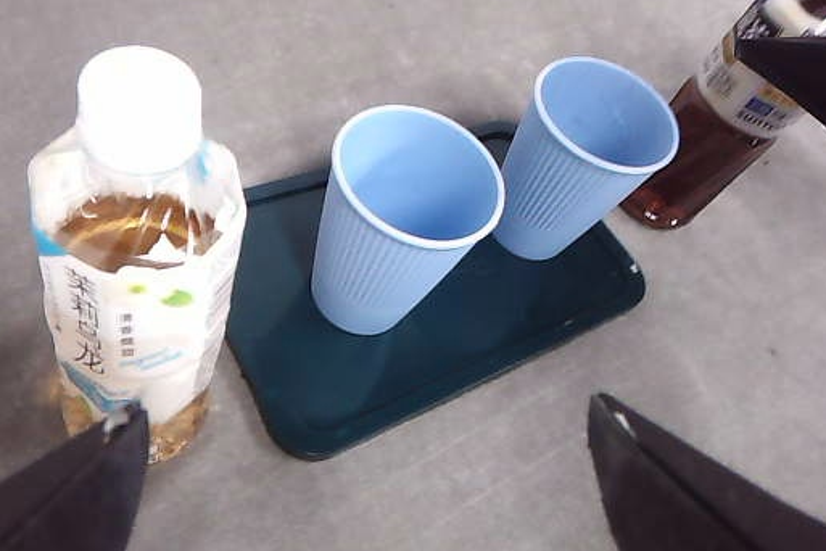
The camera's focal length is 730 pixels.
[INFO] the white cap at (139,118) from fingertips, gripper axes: Left 6.1 cm, then up 3.5 cm, then forward 8.3 cm
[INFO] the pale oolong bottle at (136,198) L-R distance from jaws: Left 6.6 cm
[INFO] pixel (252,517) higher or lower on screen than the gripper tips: Lower
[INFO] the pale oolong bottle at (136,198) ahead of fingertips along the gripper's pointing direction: 9.0 cm
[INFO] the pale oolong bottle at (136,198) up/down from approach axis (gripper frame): Up 1.2 cm
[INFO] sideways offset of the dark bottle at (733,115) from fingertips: Right 21.5 cm
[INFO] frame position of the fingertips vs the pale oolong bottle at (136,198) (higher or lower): Lower
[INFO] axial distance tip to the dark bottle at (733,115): 33.3 cm
